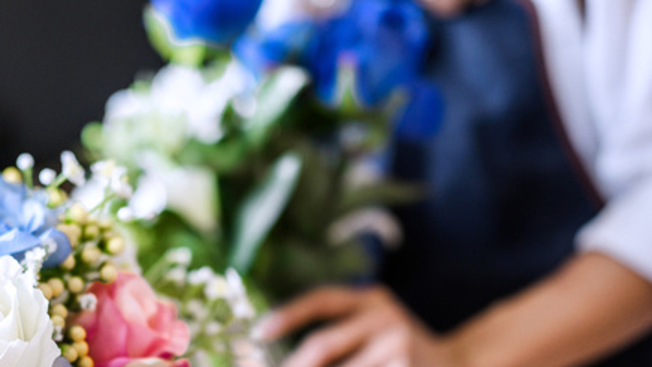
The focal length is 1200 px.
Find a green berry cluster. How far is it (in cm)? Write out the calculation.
Position in the image: (78, 276)
Edge pixels: (66, 358), (90, 214)
Size in the image = sqrt((90 - 66)^2 + (358 - 214)^2) = 146 px
True size: about 6.4 cm
Depth = focal length * true size / size in the image = 1200 * 6.4 / 146 = 52.6 cm
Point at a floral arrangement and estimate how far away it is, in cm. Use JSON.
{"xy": [265, 117], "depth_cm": 76.9}
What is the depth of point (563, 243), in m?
0.918
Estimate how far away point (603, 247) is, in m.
0.833
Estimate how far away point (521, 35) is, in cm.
87.9
